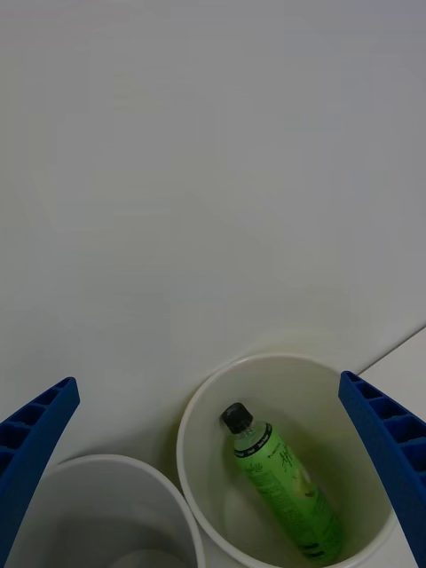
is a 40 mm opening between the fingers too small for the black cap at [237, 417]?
No.
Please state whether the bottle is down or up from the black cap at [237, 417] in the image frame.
Down.
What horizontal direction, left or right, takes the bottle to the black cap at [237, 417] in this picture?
Left.
